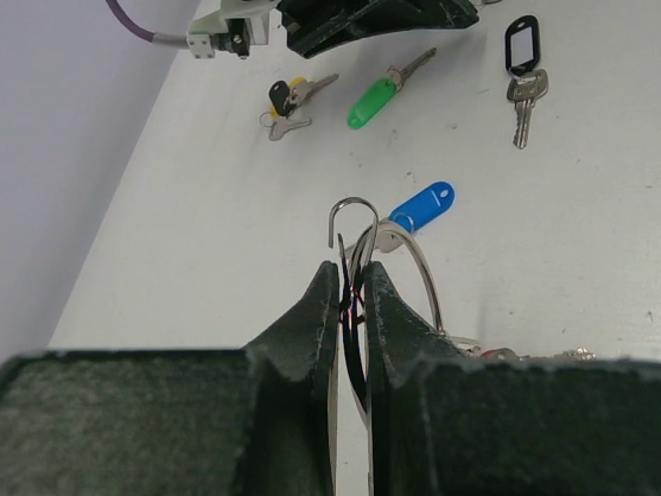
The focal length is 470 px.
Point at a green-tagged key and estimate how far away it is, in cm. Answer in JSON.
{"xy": [385, 87], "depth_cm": 36.1}
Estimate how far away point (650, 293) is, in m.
0.202
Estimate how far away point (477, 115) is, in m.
0.301
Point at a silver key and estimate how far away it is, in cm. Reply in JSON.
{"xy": [529, 87], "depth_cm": 28.2}
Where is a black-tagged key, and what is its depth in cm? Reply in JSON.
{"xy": [521, 36], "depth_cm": 30.1}
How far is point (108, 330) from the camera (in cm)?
49.0
